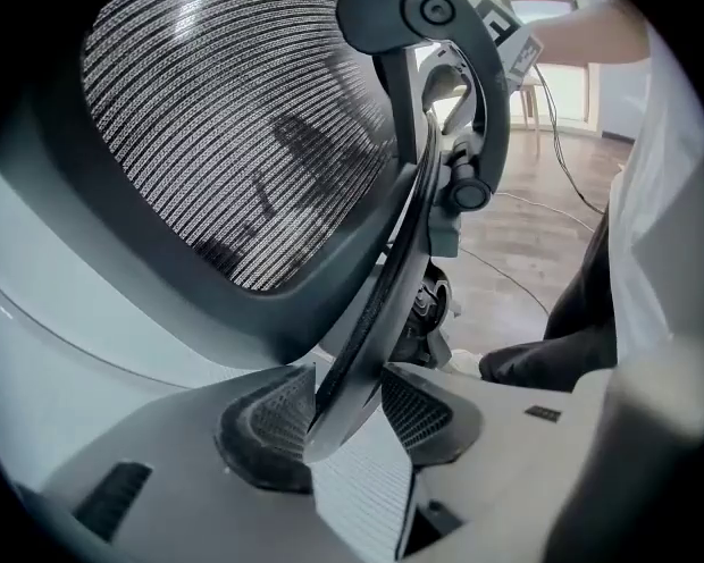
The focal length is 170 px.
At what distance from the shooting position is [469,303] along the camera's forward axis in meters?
0.93

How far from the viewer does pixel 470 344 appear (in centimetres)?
82.6

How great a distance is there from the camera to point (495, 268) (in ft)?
3.03

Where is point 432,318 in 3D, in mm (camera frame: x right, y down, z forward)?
(182, 84, 367)

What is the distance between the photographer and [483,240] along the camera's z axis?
1051mm

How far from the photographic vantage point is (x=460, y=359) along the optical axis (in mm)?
787

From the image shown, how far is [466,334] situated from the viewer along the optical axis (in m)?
0.86

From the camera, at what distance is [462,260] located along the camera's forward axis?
1.07m

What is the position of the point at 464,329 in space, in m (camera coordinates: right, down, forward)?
(0.658, 0.283, 0.880)

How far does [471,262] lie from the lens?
1.03 meters

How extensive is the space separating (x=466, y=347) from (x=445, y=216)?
0.94m

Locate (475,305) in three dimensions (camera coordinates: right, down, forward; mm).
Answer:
(745, 149, 907)

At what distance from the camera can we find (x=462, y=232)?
1.16 m
